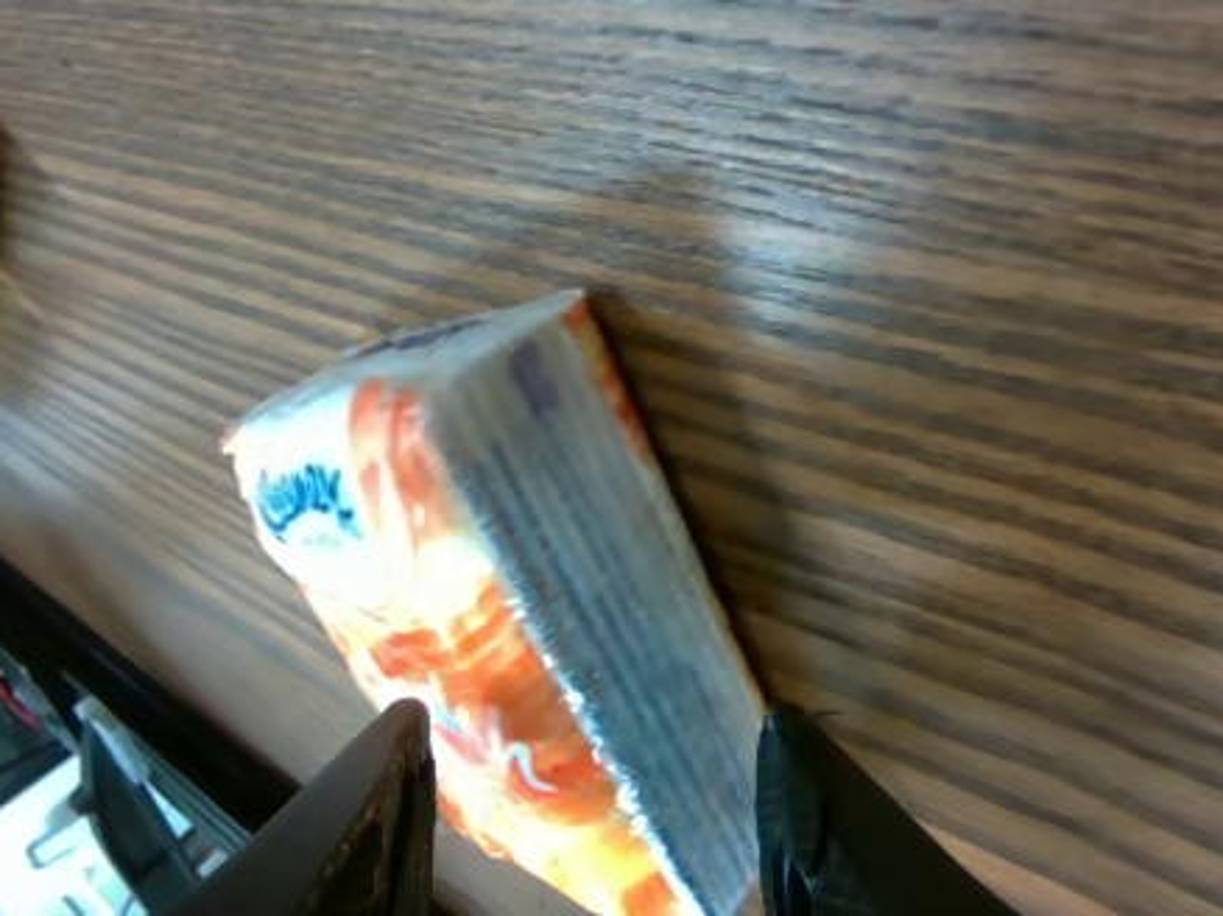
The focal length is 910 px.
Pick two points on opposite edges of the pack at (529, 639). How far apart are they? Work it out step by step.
Real size ~ 4.2 cm
Edge pixels: (385, 703), (702, 564)
Size in the image = sqrt((702 - 385)**2 + (703 - 564)**2) = 346 px
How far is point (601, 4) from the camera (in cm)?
7.7
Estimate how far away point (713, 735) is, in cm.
10.2
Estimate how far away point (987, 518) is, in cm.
8.0
